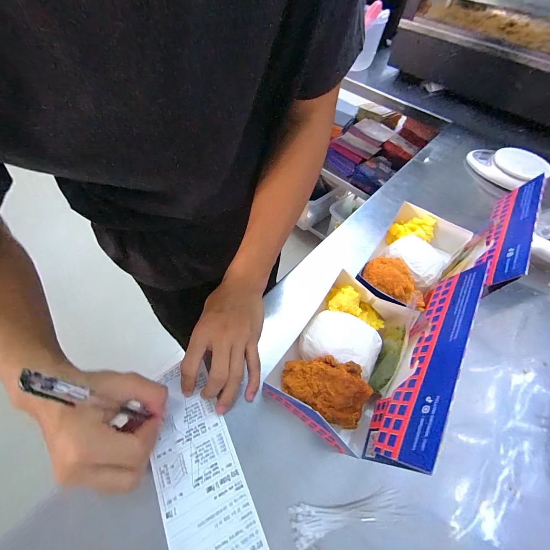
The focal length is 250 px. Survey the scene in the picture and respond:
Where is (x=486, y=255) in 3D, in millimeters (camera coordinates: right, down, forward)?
(228, -21, 269)

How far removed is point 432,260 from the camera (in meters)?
0.36

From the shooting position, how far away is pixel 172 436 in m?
0.27

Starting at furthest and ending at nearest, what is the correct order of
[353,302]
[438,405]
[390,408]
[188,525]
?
1. [353,302]
2. [188,525]
3. [390,408]
4. [438,405]

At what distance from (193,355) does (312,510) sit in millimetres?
189

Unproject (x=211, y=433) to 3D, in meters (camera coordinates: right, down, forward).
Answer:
(-0.069, 0.171, 0.271)

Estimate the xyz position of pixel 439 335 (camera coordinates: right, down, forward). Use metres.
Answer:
(0.134, 0.050, 0.203)

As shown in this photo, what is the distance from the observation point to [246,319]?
308 millimetres

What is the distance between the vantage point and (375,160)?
105.6 cm

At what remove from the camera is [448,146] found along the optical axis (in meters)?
0.80

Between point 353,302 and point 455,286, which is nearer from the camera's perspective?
point 455,286

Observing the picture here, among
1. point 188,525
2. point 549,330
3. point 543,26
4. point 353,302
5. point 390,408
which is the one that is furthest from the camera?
point 543,26

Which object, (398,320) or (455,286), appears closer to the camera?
(455,286)

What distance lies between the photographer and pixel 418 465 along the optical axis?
0.14 m

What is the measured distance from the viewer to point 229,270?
0.33m

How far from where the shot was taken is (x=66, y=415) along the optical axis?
7.94 inches

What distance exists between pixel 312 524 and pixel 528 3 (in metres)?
1.42

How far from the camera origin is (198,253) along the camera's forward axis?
0.40m

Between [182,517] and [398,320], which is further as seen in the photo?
[398,320]

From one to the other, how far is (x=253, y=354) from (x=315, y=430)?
105 millimetres

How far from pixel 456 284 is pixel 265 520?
11.23 inches

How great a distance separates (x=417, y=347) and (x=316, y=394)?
110 mm

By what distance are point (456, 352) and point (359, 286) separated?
0.16 m
